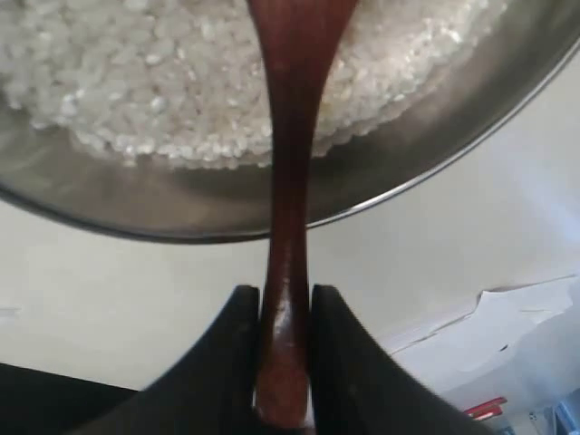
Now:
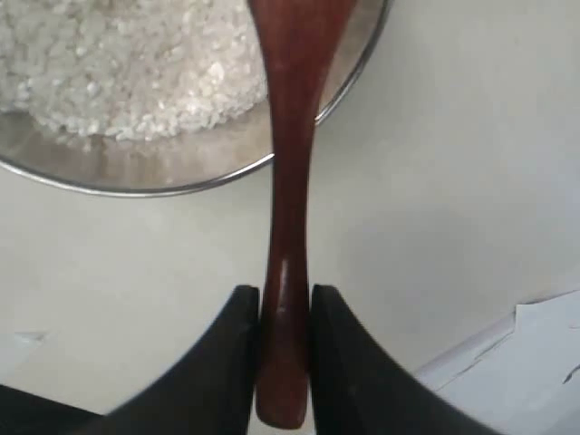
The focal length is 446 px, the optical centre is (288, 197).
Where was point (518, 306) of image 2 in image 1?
[484, 292]
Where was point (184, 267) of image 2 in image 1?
[185, 254]
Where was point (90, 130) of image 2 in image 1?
[141, 148]
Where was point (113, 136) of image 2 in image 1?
[166, 154]
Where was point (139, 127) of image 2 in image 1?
[200, 147]
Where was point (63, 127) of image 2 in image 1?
[108, 143]
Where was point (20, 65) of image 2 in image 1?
[70, 73]
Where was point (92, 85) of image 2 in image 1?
[159, 100]
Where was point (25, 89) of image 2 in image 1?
[72, 102]
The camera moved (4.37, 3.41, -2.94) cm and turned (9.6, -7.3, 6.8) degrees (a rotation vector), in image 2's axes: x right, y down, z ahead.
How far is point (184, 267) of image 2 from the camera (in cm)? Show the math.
Match in image 1: (185, 254)
Lens distortion: small
Without the rotation = (185, 254) rotated by (-9.6, 7.3, -6.8) degrees = (253, 339)
Parallax in y = 339 − 267 = 72 px
Pixels from centre = 339 − 197 = 142 px
Depth = (focal length × move down − pixels from centre × move ahead) / parallax = (446 × 3.41 − 142 × (-2.94)) / 72 = (1520.86 − (-417.48)) / 72 = 1938.34 / 72 = 26.9 cm
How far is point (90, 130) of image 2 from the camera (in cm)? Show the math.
Match in image 1: (141, 148)
Lens distortion: small
Without the rotation = (141, 148) rotated by (-9.6, 7.3, -6.8) degrees = (202, 237)
Parallax in x = 202 − 90 = 112 px
Pixels from centre = 202 − 288 = -86 px
Depth = (focal length × move right − pixels from centre × move ahead) / parallax = (446 × 4.37 − (-86) × (-2.94)) / 112 = (1949.02 − 252.84) / 112 = 1696.18 / 112 = 15.1 cm
